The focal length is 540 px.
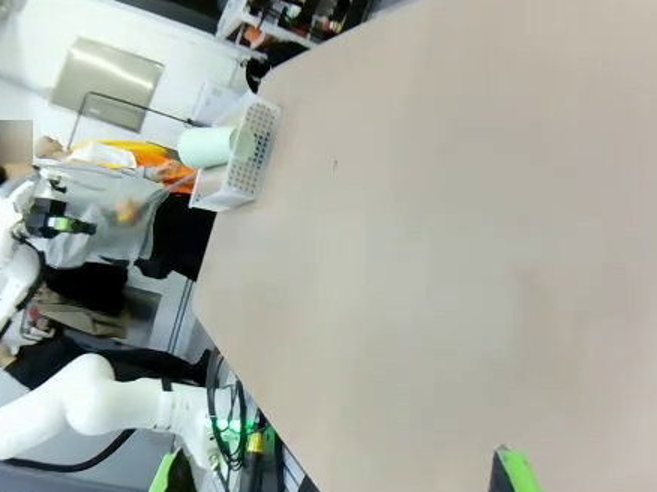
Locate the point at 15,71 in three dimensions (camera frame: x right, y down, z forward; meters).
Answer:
(-2.543, -1.490, 3.793)

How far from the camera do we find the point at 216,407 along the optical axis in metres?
1.135

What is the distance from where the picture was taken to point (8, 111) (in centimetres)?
381.2

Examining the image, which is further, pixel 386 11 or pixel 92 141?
pixel 92 141

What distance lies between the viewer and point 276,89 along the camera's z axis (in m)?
1.134

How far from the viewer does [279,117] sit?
1.054 m

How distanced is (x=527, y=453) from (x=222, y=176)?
34.95 inches

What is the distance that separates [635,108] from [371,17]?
3104 mm

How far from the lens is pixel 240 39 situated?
11.974 ft

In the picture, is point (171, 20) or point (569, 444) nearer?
point (569, 444)

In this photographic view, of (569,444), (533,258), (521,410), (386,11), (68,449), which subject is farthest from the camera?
(68,449)

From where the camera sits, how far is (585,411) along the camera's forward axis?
302 millimetres

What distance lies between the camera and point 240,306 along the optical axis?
934mm

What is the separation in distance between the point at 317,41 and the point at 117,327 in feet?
8.699

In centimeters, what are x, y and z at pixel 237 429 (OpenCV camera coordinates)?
(-19.4, 38.4, 108.8)

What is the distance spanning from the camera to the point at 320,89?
89.1 cm

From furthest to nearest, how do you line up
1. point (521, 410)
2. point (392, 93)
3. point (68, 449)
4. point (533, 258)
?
point (68, 449), point (392, 93), point (533, 258), point (521, 410)

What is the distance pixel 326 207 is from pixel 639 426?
52.7 cm

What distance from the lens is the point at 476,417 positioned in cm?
38.4

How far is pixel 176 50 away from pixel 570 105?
447.5 centimetres

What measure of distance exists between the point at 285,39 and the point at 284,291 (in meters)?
2.874

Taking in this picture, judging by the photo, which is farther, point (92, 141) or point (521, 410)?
point (92, 141)

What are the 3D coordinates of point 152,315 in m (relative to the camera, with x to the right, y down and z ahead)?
(-1.497, 0.570, 4.416)
